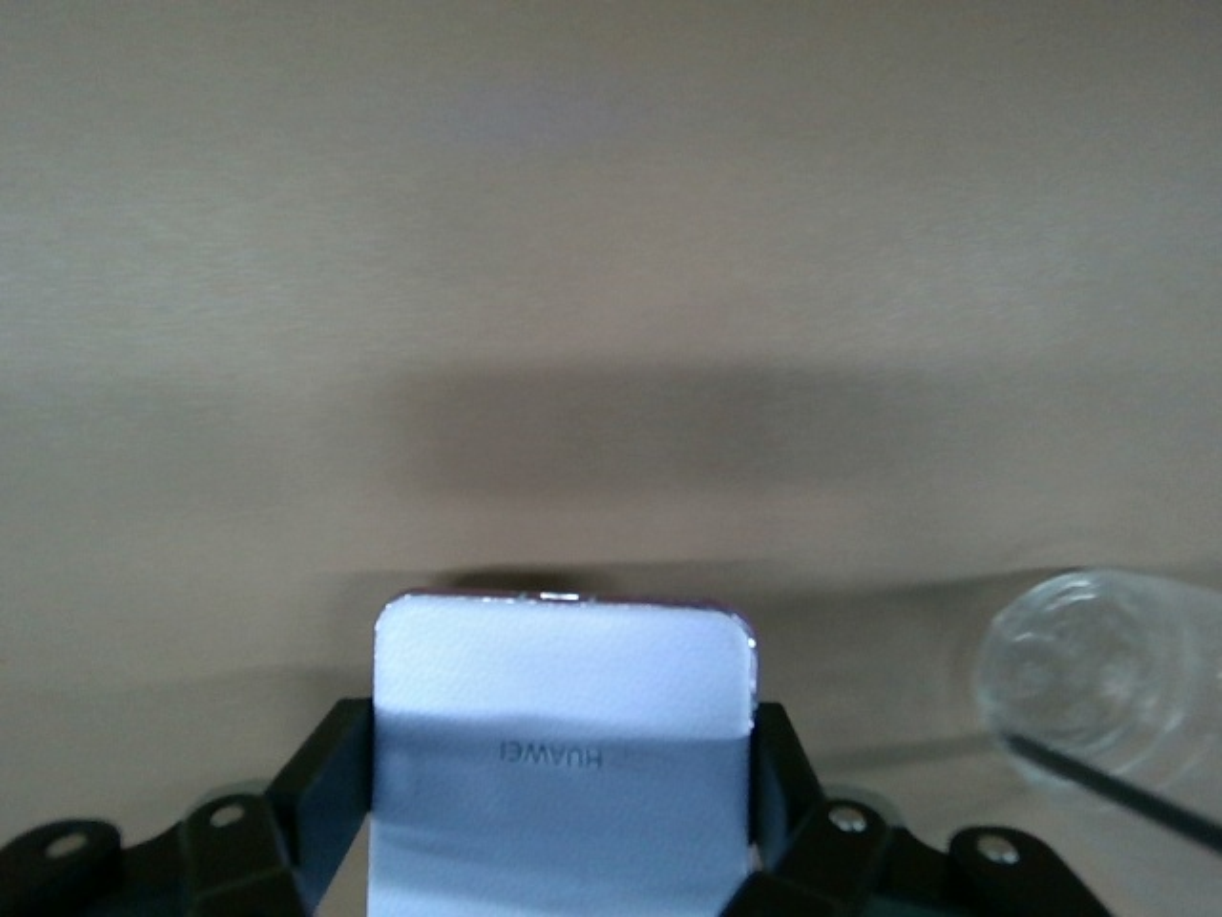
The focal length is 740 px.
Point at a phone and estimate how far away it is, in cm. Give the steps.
Pixel: (562, 736)
Edges: (375, 754), (749, 754)
Size in pixels = 749 - 375 = 374 px
Physical size ~ 7.1 cm
Distance = focal length * physical size / size in pixels = 740 * 7.1 / 374 = 14.0 cm
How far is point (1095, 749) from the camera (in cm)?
21.2
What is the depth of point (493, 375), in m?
0.172
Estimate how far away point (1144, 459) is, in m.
0.200
